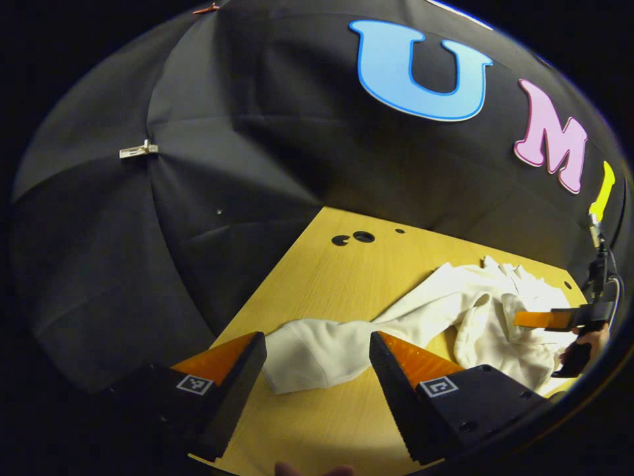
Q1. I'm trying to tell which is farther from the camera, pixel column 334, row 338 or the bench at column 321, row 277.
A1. bench at column 321, row 277

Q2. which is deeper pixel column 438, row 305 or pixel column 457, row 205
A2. pixel column 457, row 205

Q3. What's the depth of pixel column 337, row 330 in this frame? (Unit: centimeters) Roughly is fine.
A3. 25

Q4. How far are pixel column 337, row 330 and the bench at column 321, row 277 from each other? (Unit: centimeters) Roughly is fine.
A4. 13

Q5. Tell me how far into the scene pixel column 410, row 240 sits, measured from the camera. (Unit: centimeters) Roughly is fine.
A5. 51

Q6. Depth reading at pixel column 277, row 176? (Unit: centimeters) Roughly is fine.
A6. 55

